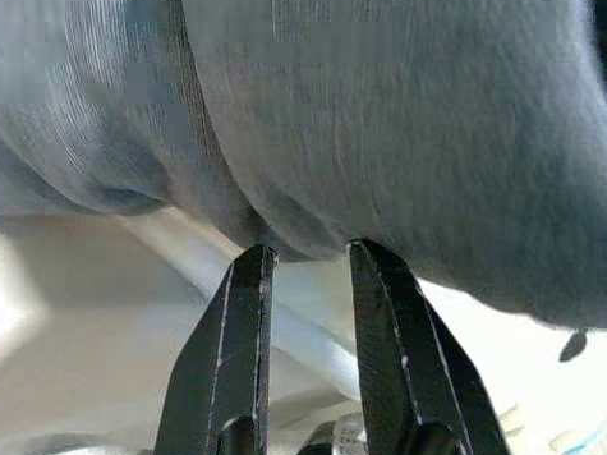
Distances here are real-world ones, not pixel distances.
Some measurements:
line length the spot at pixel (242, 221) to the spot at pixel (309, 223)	0.02 meters
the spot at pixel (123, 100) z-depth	0.10 meters
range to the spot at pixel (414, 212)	0.08 meters
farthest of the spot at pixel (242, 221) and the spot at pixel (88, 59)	the spot at pixel (242, 221)
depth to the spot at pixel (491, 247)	0.07 meters
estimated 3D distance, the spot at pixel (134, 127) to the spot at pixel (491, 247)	0.07 meters
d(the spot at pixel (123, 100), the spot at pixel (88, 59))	0.01 meters
